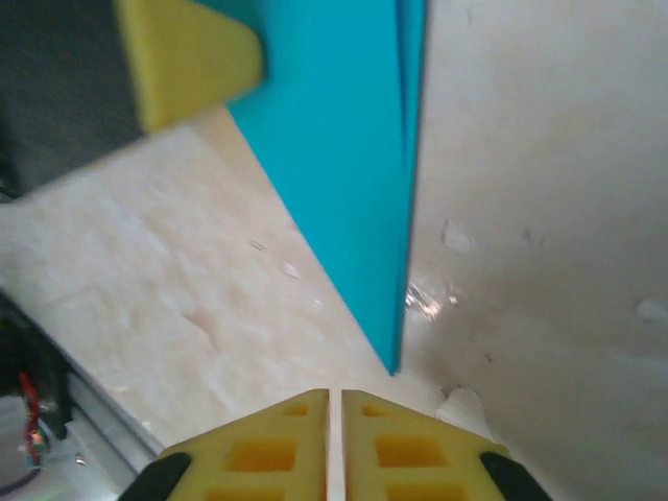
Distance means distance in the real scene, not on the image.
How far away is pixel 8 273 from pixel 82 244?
19.6 cm

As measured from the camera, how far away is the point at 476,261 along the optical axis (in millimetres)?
90

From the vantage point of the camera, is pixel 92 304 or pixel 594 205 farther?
pixel 92 304

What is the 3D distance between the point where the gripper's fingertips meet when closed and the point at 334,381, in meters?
0.031

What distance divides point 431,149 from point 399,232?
2.1cm

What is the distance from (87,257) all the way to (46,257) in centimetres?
7.8

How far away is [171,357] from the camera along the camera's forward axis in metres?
0.190

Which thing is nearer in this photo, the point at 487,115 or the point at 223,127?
the point at 487,115

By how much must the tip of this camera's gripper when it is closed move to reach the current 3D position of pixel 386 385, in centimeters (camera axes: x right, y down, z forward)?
(1.4, 0.0, 1.8)

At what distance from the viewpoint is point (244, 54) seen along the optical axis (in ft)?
0.363

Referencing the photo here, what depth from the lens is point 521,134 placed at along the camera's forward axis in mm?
80

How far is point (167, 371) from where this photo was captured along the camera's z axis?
19.5 centimetres

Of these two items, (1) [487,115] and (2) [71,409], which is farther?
(2) [71,409]

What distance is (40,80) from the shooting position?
0.091 meters

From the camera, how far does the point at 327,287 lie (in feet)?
0.392

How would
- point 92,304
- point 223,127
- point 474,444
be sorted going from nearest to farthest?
point 474,444, point 223,127, point 92,304

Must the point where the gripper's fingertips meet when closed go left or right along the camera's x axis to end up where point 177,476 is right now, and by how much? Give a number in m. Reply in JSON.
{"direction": "left", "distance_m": 0.023}

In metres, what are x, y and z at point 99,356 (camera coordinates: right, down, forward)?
(-0.145, 0.063, 0.251)

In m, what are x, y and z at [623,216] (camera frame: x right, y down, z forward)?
(0.051, -0.007, 0.072)

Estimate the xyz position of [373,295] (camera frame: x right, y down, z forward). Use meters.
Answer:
(0.010, 0.011, 0.109)

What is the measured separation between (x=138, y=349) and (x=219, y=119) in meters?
0.135

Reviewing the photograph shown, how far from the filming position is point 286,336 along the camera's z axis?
135 millimetres

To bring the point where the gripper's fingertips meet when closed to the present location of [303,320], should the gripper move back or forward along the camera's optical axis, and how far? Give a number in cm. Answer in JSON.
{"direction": "forward", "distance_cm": 3.5}

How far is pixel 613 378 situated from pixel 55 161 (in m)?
0.130

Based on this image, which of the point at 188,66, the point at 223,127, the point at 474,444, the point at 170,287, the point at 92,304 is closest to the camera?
the point at 474,444

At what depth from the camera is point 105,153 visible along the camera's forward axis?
0.325ft

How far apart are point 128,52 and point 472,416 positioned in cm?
11.5
